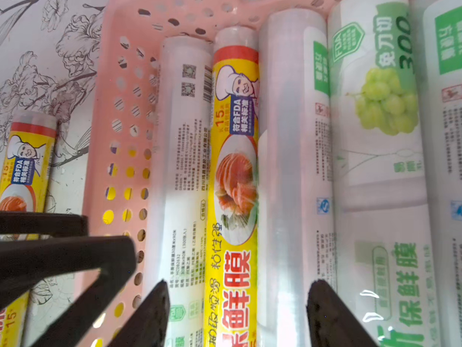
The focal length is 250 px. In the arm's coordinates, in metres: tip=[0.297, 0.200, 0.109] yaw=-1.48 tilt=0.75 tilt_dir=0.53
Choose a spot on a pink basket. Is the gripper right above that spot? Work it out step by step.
Pink basket: pixel (188, 1)
Where the gripper would land: (277, 266)
Gap right in the picture ≈ -0.052 m
Gap up in the picture ≈ 0.159 m
Picture right, in the arm's axes = (cos(yaw), sin(yaw)) = (cos(-1.48), sin(-1.48)) = (0.091, -0.996)
Picture up, in the arm's axes = (-sin(yaw), cos(yaw)) = (0.996, 0.091)
Move = gap right · picture right + gap up · picture up = -0.052 · (0.091, -0.996) + 0.159 · (0.996, 0.091) = (0.154, 0.066) m
Goal = tip + move = (0.297, 0.200) + (0.154, 0.066) = (0.451, 0.266) m
Distance to move = √(0.154² + 0.066²) = 0.168 m
Lined up (within 0.02 m)? 0.168 ≥ 0.02, so no
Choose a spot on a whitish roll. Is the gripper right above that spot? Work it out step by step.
Whitish roll: pixel (297, 246)
Where the gripper would land: (277, 266)
Gap right in the picture ≈ 0.012 m
Gap up in the picture ≈ 0.011 m
Picture right, in the arm's axes = (cos(yaw), sin(yaw)) = (cos(-1.48), sin(-1.48)) = (0.091, -0.996)
Picture up, in the arm's axes = (-sin(yaw), cos(yaw)) = (0.996, 0.091)
Move = gap right · picture right + gap up · picture up = 0.012 · (0.091, -0.996) + 0.011 · (0.996, 0.091) = (0.012, -0.011) m
Goal = tip + move = (0.297, 0.200) + (0.012, -0.011) = (0.309, 0.189) m
Distance to move = √(0.012² + (-0.011)²) = 0.016 m
Lined up (within 0.02 m)? 0.016 < 0.02, so yes
